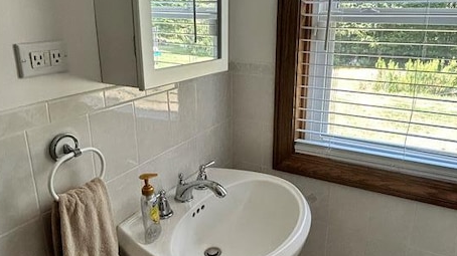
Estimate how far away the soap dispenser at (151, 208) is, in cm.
96.4
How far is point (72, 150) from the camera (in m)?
0.793
